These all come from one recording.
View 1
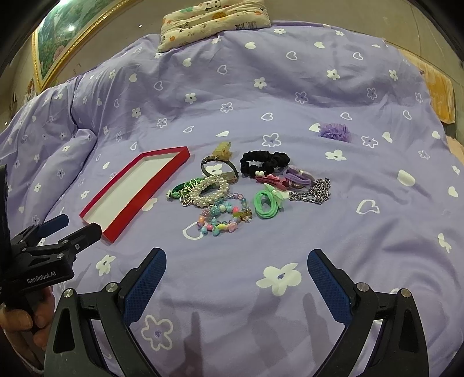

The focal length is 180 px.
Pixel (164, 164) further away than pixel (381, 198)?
Yes.
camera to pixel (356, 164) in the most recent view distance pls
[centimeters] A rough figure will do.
Roughly 26 cm.
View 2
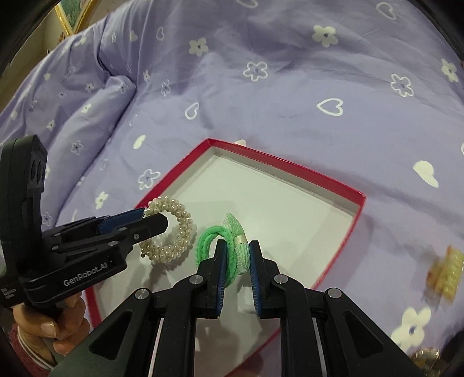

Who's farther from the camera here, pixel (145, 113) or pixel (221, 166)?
Pixel (145, 113).
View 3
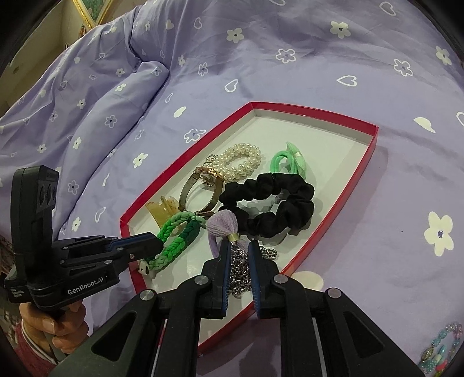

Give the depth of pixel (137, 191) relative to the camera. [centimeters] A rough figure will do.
Roughly 28 cm.
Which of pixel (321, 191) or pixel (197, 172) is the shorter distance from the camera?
Pixel (321, 191).
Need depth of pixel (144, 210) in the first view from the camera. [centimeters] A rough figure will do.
Roughly 31 cm.
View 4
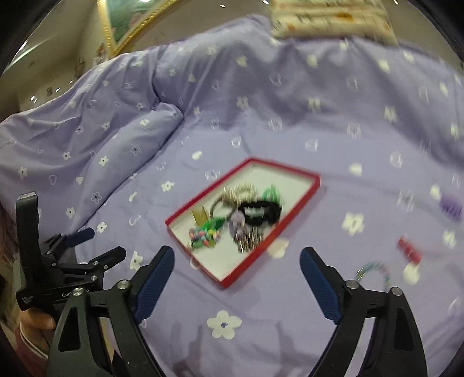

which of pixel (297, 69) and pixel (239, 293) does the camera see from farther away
Pixel (297, 69).
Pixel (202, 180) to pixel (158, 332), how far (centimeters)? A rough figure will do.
Roughly 38 cm.
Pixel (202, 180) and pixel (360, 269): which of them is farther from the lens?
Pixel (202, 180).
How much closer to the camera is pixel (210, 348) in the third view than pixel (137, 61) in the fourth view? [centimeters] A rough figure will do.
53 cm.
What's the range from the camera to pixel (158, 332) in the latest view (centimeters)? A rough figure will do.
Roughly 19 cm.
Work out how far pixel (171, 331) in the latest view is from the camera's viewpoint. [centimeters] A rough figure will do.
Roughly 19 cm.
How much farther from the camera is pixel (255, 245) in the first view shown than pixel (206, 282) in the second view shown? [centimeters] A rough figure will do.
13 cm.
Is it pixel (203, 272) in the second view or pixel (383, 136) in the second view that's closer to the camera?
Pixel (203, 272) in the second view.
